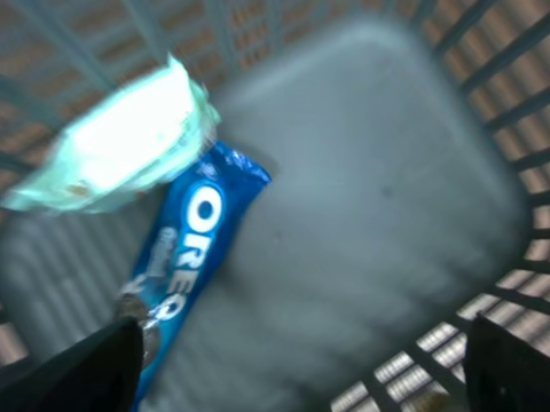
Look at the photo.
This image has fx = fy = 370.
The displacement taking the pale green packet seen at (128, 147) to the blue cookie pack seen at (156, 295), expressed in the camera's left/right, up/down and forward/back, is 1.7 centimeters to the right, 8.8 centimeters down and 0.3 centimeters back.
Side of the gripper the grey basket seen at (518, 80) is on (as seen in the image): right
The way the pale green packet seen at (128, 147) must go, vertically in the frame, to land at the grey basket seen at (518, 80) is up.
